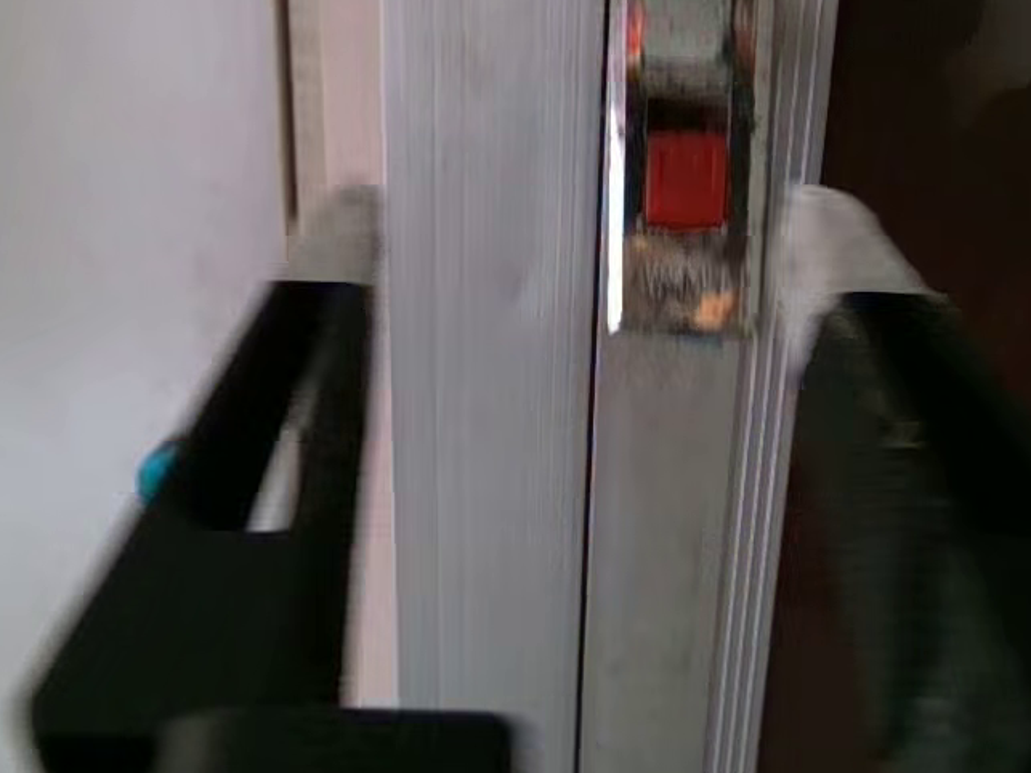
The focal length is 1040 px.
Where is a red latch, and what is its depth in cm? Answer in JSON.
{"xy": [687, 175], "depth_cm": 13.6}
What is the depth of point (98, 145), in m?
0.443
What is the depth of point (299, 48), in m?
0.408
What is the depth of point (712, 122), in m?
0.134
